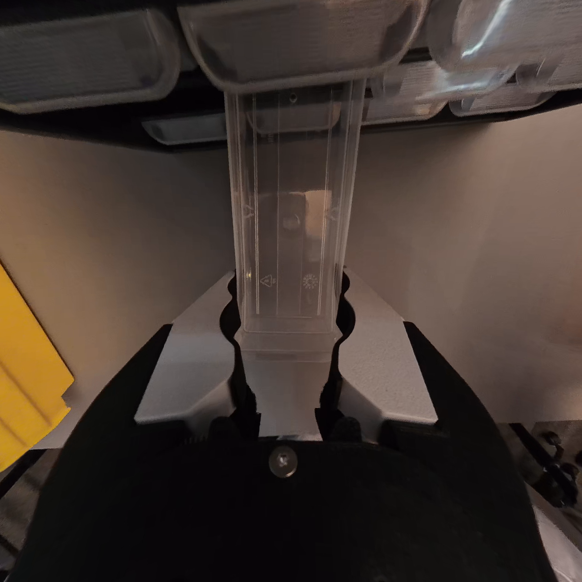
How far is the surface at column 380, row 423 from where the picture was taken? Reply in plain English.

Roughly 6.2 centimeters.

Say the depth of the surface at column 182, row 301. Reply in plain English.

Somewhere near 25.4 centimeters.

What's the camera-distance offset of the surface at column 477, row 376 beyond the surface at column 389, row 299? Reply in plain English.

By about 4.8 centimeters.

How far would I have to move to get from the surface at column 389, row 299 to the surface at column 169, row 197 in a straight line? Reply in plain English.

approx 23.0 centimeters

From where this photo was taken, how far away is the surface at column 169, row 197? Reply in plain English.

Somewhere near 21.0 centimeters.

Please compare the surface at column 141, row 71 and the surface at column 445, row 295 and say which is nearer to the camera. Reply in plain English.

the surface at column 141, row 71

